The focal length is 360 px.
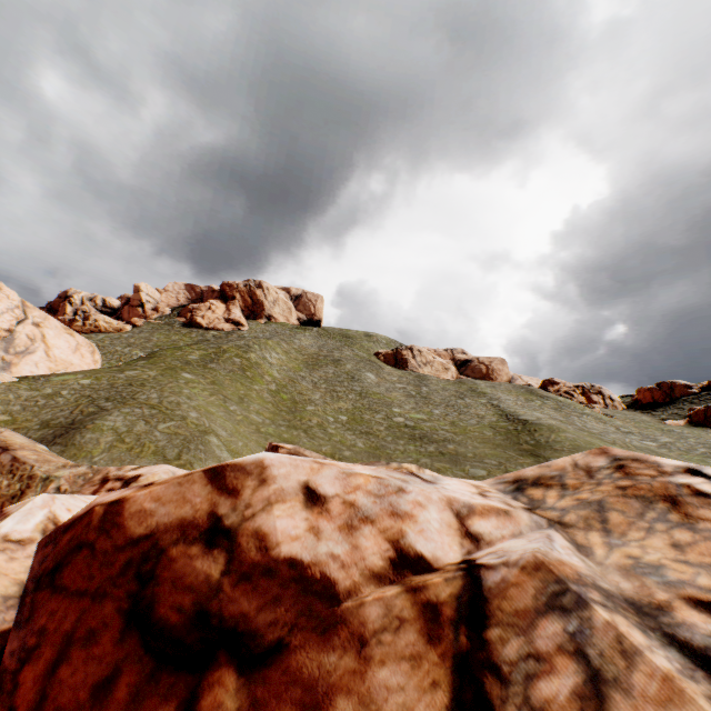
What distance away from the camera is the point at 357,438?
29750 mm

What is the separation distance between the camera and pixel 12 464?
12.9 metres

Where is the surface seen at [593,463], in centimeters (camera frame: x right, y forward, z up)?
(460, 686, -209)

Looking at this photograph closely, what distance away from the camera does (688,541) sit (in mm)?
4617

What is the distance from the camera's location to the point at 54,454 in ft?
50.1

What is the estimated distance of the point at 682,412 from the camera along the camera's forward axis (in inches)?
2007

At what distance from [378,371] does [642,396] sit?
149ft

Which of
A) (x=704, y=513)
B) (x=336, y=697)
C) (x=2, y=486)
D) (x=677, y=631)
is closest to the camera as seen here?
(x=336, y=697)

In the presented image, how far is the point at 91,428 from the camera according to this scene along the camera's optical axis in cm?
1788

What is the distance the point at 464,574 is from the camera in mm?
3875

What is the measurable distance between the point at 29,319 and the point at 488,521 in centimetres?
3468

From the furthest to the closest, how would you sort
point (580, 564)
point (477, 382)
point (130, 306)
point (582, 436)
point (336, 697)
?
point (130, 306) → point (477, 382) → point (582, 436) → point (580, 564) → point (336, 697)

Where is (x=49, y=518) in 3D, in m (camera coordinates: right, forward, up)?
(-6.39, 7.42, -3.40)

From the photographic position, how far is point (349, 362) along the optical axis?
5991cm

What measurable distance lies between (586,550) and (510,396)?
4889 cm

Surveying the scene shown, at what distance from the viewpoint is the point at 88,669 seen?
352cm

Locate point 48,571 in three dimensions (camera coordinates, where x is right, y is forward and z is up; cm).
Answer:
(-362, 419, -255)

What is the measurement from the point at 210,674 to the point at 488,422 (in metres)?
36.2

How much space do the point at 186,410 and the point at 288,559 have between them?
68.3 feet

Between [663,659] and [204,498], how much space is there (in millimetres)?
4908

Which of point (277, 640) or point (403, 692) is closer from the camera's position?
point (403, 692)

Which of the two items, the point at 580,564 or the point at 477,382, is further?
the point at 477,382

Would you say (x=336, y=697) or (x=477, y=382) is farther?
(x=477, y=382)
